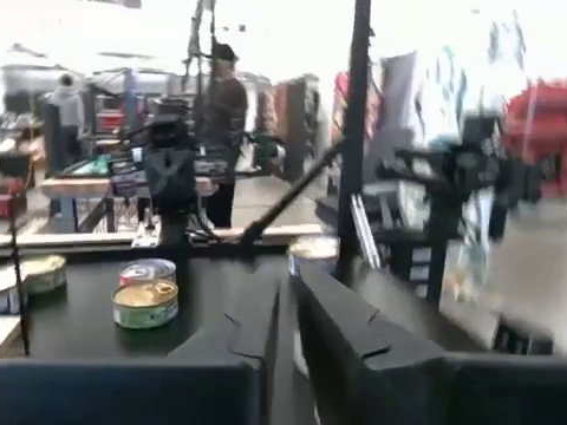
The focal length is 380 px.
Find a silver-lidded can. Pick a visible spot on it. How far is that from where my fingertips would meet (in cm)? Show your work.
Where the fingertips would meet: pixel (291, 283), depth ≈ 11.0 cm
Silver-lidded can: pixel (151, 269), depth ≈ 58.6 cm
Forward = object depth − fingertip depth = 58.6 − 11.0 = 47.6 cm
Right of the fingertips ≈ -16.9 cm
Down from the fingertips ≈ 6.3 cm
Distance = √(forward² + right² + down²) = √(47.6² + (-16.9)² + 6.3²) = 50.9 cm
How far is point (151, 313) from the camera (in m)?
0.480
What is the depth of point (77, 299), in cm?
55.7
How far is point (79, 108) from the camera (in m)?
2.803
